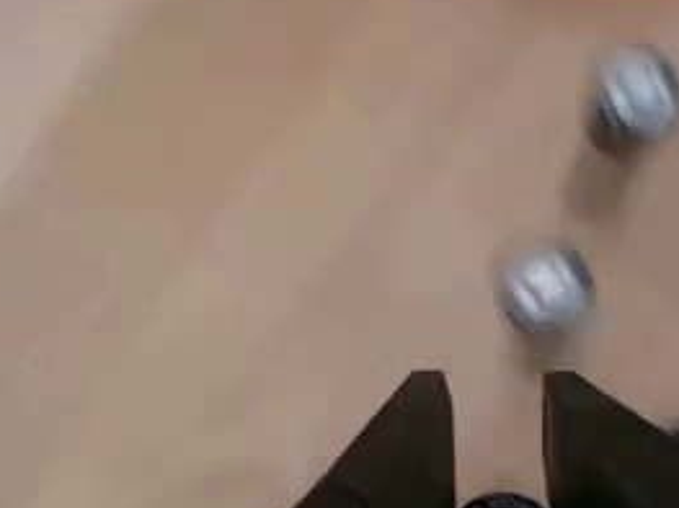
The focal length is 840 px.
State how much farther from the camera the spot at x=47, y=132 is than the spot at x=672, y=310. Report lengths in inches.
The distance from the camera to the spot at x=47, y=132 minus the distance to the spot at x=672, y=310 comes out to 1.3 inches.
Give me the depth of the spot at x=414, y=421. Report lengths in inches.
From where the picture was taken, the spot at x=414, y=421 is about 3.4 inches away.
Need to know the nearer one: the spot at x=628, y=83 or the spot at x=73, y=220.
Of the spot at x=628, y=83 and the spot at x=73, y=220, the camera is closer to the spot at x=628, y=83.
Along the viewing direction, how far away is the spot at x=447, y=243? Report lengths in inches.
The spot at x=447, y=243 is at a depth of 6.8 inches.
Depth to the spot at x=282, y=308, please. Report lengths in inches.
The camera sees the spot at x=282, y=308 at a depth of 7.0 inches.
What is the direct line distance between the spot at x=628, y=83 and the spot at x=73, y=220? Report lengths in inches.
The actual distance between the spot at x=628, y=83 and the spot at x=73, y=220 is close to 4.8 inches.
